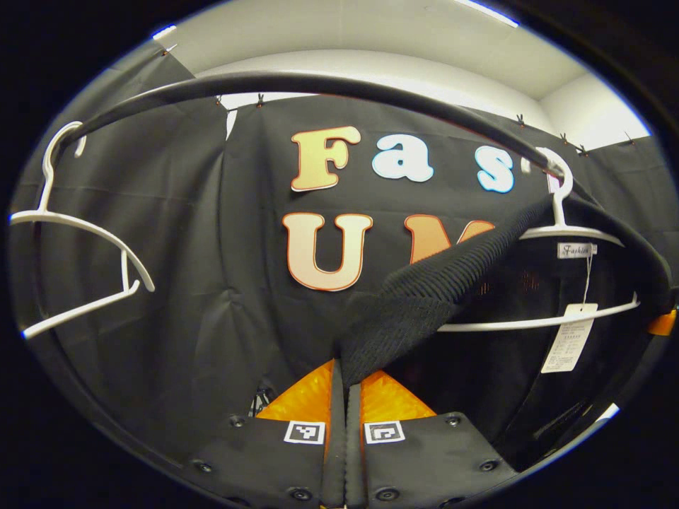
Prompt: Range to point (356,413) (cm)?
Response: 8.0

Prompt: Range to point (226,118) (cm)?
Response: 87.3

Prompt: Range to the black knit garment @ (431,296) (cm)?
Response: 12.3

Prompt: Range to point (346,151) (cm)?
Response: 86.2

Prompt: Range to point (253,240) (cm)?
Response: 93.4

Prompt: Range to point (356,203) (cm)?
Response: 83.8

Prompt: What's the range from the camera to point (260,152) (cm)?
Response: 93.0

